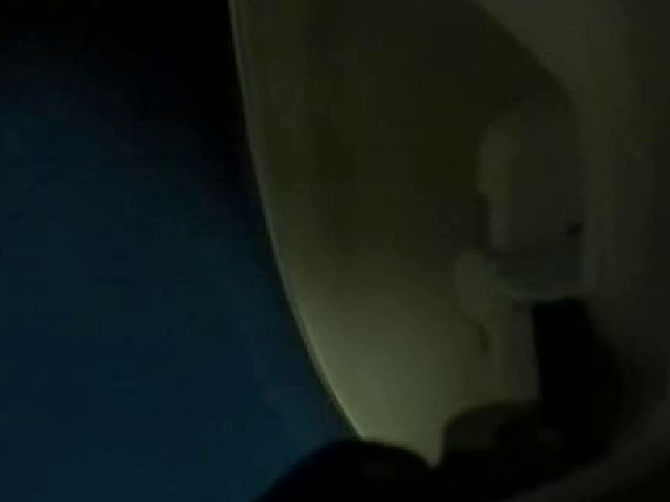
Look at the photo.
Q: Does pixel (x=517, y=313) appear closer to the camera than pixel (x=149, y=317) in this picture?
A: yes
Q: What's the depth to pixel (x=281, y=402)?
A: I'd estimate 0.330m.
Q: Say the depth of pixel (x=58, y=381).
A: 0.312m from the camera.
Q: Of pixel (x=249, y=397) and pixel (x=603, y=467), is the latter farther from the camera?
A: no
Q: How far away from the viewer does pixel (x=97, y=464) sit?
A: Around 0.332m.
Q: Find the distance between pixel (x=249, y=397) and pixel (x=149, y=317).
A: Just about 0.039m.
